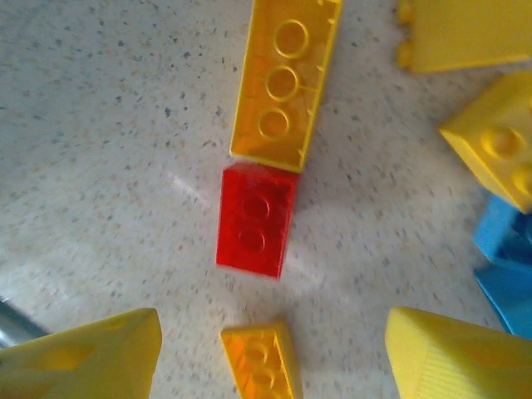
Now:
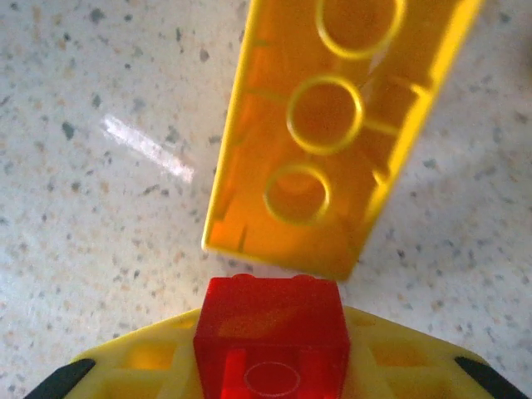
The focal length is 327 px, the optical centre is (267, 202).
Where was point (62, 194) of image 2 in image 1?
[160, 149]
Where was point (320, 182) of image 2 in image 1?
[283, 116]
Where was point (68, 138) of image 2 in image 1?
[167, 116]
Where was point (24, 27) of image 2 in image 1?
[154, 63]
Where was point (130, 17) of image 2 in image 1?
[201, 54]
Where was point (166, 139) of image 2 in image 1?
[215, 113]
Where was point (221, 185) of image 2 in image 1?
[238, 120]
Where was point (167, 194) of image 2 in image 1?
[215, 145]
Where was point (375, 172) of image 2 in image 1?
[308, 109]
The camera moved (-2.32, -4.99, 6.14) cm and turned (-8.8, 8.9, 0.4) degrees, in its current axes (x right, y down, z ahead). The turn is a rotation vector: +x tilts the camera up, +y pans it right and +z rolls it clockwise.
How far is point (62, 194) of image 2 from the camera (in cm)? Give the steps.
Match in image 1: (160, 149)
Lens distortion: small
With the camera's turn undone = (160, 149) rotated by (8.8, -8.9, -0.4) degrees = (94, 91)
Shift in y = 91 - 194 = -103 px
Pixels from centre = 91 - 202 = -111 px
Depth = (focal length · move down - pixels from centre · move ahead) / shift = (327 · (-4.99) - (-111) · 6.14) / (-103) = (-1631.73 - (-681.54)) / (-103) = -950.19 / (-103) = 9.2 cm
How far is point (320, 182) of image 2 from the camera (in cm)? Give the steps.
Match in image 1: (283, 116)
Lens distortion: small
With the camera's turn undone = (283, 116) rotated by (8.8, -8.9, -0.4) degrees = (231, 59)
Shift in y = 59 - 182 = -123 px
Pixels from centre = 59 - 202 = -143 px
Depth = (focal length · move down - pixels from centre · move ahead) / shift = (327 · (-4.99) - (-143) · 6.14) / (-123) = (-1631.73 - (-878.02)) / (-123) = -753.71 / (-123) = 6.1 cm
